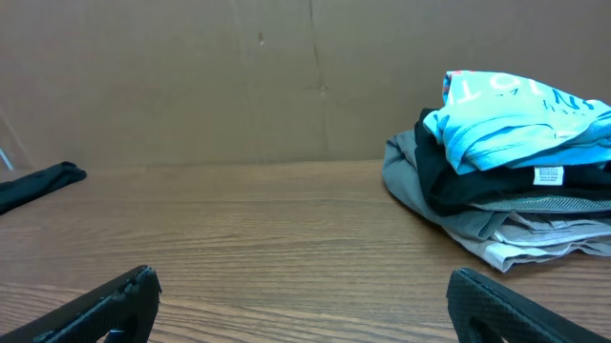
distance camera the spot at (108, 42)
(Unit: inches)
Approximately 25.1 inches
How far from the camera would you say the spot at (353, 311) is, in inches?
Approximately 12.1 inches
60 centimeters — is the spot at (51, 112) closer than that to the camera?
No
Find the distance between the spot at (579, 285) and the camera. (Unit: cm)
Approximately 29.9 centimeters
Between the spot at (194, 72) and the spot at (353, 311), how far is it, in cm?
Approximately 54.4 centimeters
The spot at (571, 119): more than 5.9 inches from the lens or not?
Yes
